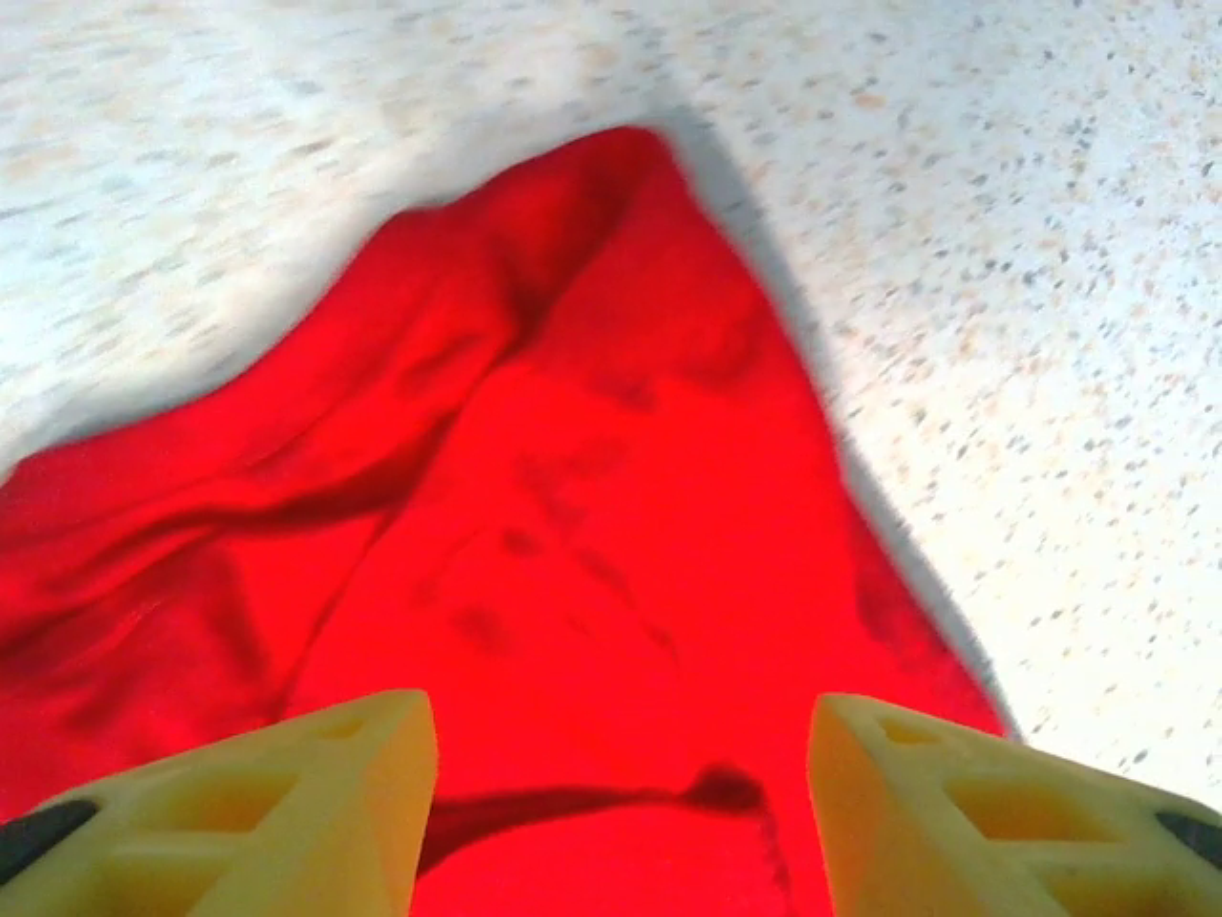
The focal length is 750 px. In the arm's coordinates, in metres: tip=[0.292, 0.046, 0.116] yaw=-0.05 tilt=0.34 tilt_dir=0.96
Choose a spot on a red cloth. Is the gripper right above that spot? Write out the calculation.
Red cloth: at (524, 482)
Spot straight below the gripper: (551, 522)
Error right in the picture ~ -0.007 m
Error up in the picture ~ 0.011 m
Picture right, in the arm's axes = (cos(yaw), sin(yaw)) = (cos(-0.05), sin(-0.05)) = (0.999, -0.050)
Picture up, in the arm's axes = (-sin(yaw), cos(yaw)) = (0.050, 0.999)
Move = error right * picture right + error up * picture up = -0.007 * (0.999, -0.050) + 0.011 * (0.050, 0.999) = (-0.006, 0.011) m
Goal = tip + move = (0.292, 0.046) + (-0.006, 0.011) = (0.286, 0.057) m
Distance to move = sqrt((-0.006)**2 + 0.011**2) = 0.013 m
Lined up (within 0.02 m)? 0.013 < 0.02, so yes
